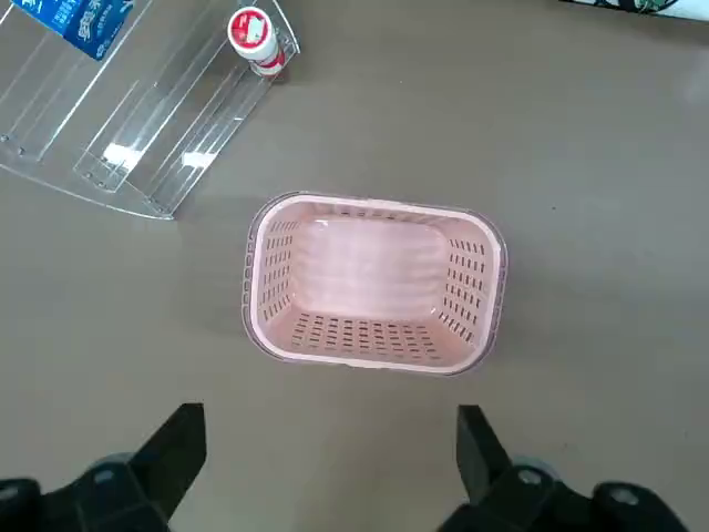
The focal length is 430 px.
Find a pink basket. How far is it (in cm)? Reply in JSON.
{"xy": [362, 283], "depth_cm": 66.7}
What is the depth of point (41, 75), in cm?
61.4
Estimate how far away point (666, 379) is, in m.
0.71
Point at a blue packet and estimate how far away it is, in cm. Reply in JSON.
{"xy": [86, 22], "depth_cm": 39.0}
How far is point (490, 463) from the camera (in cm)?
10.5
